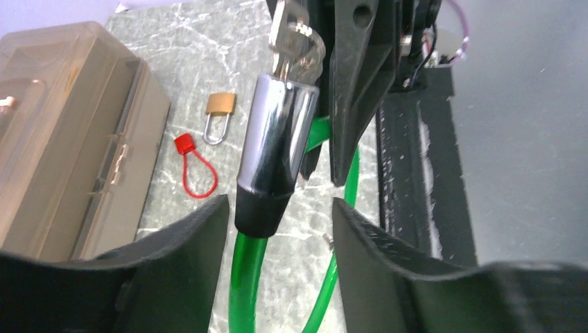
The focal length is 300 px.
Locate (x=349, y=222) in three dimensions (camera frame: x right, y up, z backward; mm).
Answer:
(20, -19, -106)

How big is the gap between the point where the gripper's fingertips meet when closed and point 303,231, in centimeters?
33.3

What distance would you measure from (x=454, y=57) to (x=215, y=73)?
477 millimetres

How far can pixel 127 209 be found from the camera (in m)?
0.500

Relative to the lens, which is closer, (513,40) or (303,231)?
(303,231)

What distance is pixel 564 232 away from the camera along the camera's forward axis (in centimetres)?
39.7

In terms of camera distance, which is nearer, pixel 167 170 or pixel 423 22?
pixel 423 22

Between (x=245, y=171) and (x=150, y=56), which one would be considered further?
(x=150, y=56)

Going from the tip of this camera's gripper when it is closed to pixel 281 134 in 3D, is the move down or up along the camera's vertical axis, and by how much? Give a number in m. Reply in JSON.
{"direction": "up", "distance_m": 0.028}

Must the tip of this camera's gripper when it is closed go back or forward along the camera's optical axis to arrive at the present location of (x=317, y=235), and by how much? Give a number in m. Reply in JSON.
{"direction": "forward", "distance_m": 0.316}

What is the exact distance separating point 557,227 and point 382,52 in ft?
1.374

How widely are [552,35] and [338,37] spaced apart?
609 mm

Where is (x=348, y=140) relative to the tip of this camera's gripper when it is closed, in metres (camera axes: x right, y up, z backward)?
(0.034, 0.032, -0.002)

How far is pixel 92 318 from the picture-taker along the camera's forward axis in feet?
0.173

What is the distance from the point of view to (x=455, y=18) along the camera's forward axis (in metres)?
0.575

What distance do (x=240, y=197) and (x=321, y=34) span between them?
9.3 centimetres

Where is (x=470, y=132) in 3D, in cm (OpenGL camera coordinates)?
(28.5, 5.8, -47.8)

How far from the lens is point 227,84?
0.632 m

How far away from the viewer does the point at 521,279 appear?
0.033 m

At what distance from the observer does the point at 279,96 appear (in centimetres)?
9.3

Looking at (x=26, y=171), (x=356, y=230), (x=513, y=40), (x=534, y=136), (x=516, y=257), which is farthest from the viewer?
(x=513, y=40)

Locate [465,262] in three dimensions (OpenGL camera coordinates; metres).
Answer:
(0.235, -0.128, -0.404)

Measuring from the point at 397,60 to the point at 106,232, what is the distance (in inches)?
18.59

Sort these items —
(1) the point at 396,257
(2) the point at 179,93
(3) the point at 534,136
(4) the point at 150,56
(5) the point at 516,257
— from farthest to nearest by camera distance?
(4) the point at 150,56 → (2) the point at 179,93 → (3) the point at 534,136 → (5) the point at 516,257 → (1) the point at 396,257

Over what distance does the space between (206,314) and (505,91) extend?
1.887 ft

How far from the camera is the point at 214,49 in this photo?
0.685 m

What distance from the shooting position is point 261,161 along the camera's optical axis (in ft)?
0.327
